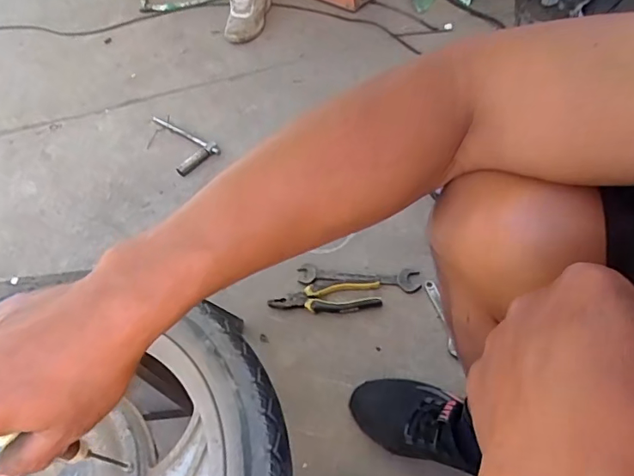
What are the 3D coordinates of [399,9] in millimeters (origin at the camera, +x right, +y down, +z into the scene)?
(216, -594, 1271)

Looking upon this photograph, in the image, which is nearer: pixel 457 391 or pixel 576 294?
pixel 576 294

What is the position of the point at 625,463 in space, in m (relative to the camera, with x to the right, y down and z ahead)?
(0.090, 0.066, 0.143)

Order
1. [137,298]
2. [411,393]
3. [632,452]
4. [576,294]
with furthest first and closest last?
1. [411,393]
2. [137,298]
3. [576,294]
4. [632,452]

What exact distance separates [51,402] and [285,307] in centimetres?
59.8

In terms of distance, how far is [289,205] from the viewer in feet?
0.939

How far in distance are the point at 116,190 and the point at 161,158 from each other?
12.1 centimetres

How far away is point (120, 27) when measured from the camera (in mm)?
1395

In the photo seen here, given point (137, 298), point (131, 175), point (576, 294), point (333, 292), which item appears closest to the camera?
point (576, 294)

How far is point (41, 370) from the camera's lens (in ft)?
0.878

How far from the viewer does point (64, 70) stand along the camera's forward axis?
133.7 centimetres

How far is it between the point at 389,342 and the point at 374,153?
56.2cm

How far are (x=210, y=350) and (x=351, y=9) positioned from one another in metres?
1.086

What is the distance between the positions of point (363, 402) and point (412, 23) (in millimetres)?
956

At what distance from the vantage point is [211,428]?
43.5cm

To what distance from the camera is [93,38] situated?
1381 mm

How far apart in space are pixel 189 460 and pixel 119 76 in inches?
45.41

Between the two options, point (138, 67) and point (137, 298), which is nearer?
point (137, 298)

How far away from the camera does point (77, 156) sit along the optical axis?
3.777 feet

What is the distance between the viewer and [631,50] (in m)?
0.221

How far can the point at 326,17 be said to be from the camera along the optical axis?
1.313 metres

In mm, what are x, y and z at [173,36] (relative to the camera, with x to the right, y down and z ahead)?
(-397, -559, 1353)
